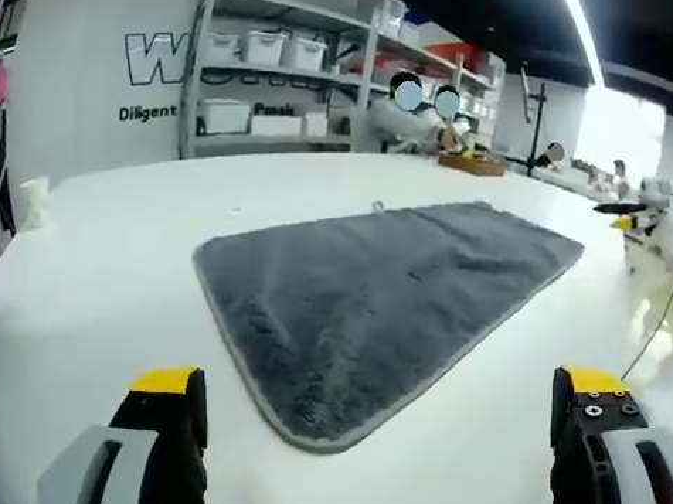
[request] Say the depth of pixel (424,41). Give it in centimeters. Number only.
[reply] 342.6
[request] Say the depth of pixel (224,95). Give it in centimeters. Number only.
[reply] 231.3
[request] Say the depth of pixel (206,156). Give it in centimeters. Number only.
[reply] 242.3
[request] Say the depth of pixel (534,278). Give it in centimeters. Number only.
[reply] 36.7
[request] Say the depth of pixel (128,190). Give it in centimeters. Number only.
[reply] 59.3
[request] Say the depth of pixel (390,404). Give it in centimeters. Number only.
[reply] 19.1
